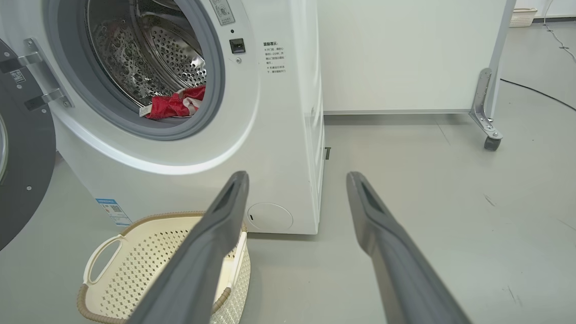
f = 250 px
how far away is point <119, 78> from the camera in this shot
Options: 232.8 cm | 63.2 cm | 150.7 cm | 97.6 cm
63.2 cm
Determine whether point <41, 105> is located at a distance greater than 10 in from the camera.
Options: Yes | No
Yes
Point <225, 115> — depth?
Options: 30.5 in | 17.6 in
17.6 in
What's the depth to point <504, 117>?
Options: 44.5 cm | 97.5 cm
97.5 cm
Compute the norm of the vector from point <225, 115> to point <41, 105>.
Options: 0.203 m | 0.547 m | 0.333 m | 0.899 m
0.333 m
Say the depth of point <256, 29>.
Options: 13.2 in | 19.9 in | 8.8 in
13.2 in
